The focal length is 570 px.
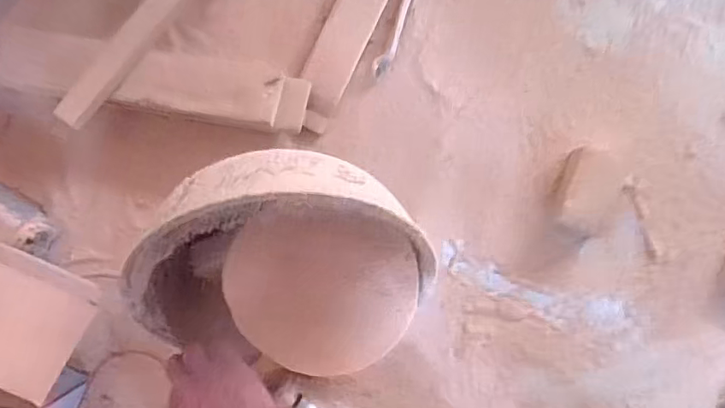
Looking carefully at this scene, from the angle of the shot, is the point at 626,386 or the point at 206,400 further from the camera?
the point at 626,386

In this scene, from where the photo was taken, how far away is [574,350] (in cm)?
64.3

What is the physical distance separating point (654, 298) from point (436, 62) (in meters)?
0.35

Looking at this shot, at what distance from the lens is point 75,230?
641mm

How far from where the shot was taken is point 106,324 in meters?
0.62

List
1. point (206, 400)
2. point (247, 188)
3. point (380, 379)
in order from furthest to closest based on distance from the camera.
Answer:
1. point (380, 379)
2. point (206, 400)
3. point (247, 188)

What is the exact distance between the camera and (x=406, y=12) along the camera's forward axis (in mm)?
642

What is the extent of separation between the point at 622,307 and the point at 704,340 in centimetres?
9.1

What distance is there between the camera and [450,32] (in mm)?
643

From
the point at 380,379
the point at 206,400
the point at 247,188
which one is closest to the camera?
the point at 247,188

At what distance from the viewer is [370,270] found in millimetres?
520

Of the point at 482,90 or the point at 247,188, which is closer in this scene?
the point at 247,188

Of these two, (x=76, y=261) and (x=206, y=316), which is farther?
(x=76, y=261)

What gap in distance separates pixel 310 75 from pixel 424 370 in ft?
1.15

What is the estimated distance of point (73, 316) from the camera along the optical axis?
551mm

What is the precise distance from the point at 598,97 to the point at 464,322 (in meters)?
0.29

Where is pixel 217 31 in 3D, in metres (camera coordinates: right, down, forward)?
(-0.165, -0.197, 0.630)

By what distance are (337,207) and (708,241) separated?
0.45 metres

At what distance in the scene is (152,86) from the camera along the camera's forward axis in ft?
1.88

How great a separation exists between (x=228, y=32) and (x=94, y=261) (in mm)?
305

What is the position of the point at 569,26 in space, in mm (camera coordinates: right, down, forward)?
(232, -200, 646)

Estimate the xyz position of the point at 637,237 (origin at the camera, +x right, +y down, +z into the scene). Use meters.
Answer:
(0.299, 0.035, 0.643)

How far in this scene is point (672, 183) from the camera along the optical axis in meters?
0.64
